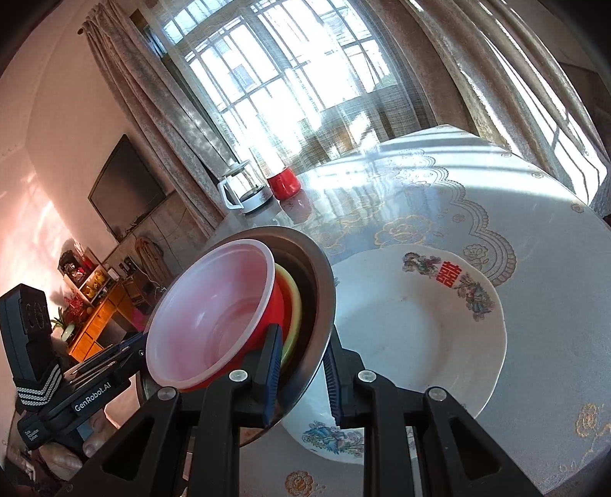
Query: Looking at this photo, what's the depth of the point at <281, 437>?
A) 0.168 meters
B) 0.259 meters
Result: A) 0.168 meters
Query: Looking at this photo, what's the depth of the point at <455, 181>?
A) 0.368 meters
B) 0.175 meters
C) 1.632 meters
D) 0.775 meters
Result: A) 0.368 meters
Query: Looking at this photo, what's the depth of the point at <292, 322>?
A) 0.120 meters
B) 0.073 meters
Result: A) 0.120 meters
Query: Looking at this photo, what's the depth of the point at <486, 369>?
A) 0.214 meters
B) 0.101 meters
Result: B) 0.101 meters
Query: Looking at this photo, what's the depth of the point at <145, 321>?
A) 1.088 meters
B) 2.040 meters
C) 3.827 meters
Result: B) 2.040 meters
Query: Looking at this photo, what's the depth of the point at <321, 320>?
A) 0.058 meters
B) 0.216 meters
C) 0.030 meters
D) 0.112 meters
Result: D) 0.112 meters
